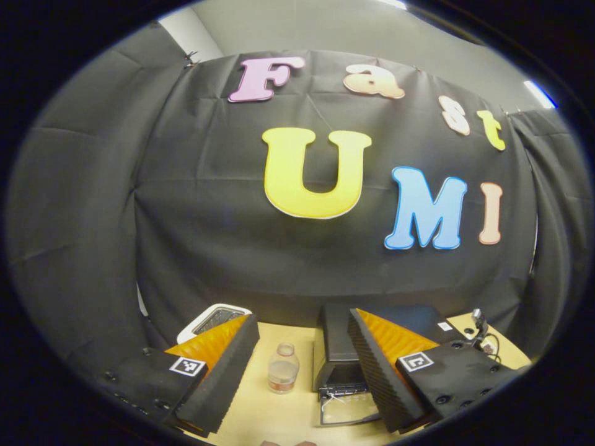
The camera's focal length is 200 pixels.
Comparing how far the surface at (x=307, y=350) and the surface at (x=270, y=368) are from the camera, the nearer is the surface at (x=270, y=368).
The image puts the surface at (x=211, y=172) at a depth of 61.0 centimeters.
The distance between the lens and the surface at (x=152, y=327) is 63.0 centimeters.
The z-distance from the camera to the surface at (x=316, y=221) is 61.0 centimeters.
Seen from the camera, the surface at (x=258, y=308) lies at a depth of 63.4 centimeters.
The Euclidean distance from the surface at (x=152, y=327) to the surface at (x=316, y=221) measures 95.2 centimeters.
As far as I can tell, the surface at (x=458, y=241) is 59.6 centimeters from the camera.
